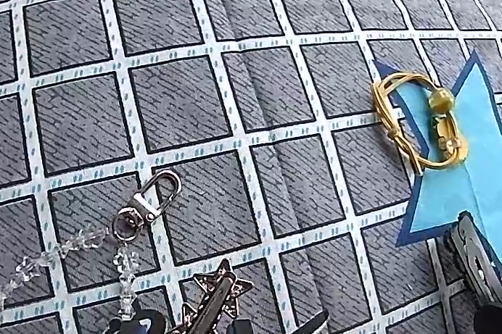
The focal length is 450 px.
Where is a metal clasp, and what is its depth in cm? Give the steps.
Position in the image: (164, 183)
Opposite edges: (116, 238), (176, 173)
Size in pixels = sqrt((176 - 116)**2 + (238 - 173)**2) = 88 px
Real size ~ 3.3 cm
Depth = focal length * real size / size in pixels = 450 * 3.3 / 88 = 16.9 cm
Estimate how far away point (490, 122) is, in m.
0.206
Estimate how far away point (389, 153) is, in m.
0.188
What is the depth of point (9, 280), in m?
0.153
